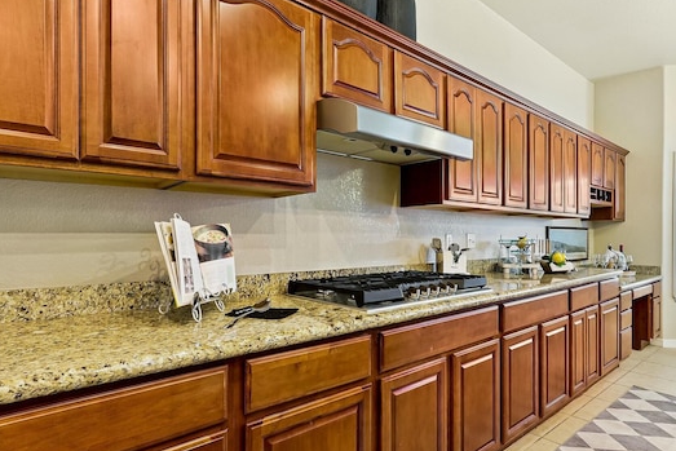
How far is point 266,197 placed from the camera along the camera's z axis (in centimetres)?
192

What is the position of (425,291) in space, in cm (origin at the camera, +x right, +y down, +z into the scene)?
(39, 30, 183)

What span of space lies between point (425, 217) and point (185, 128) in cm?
187

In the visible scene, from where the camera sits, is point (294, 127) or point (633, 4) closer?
point (294, 127)

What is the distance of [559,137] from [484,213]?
1.01 m

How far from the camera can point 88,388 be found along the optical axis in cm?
85

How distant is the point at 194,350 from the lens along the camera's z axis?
1012 mm

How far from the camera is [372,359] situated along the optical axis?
58.3 inches

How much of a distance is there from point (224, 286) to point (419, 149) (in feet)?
3.91

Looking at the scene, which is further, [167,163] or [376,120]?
[376,120]

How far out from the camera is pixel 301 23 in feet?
5.53

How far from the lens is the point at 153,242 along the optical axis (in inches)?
62.3

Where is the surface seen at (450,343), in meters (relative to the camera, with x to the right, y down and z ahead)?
(0.49, 0.52, 1.79)

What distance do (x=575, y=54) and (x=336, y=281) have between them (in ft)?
12.9

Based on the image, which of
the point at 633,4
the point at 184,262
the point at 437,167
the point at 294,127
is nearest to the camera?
the point at 184,262

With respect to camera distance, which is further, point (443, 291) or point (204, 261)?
point (443, 291)

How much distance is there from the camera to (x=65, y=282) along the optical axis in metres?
1.37

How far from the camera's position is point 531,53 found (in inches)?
157

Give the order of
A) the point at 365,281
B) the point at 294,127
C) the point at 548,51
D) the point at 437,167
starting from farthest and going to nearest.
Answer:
1. the point at 548,51
2. the point at 437,167
3. the point at 365,281
4. the point at 294,127

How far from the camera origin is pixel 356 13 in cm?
186

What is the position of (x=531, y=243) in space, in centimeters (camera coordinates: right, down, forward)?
(154, 15, 332)

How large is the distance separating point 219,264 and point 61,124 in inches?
25.4

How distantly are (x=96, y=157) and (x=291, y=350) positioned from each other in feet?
2.69
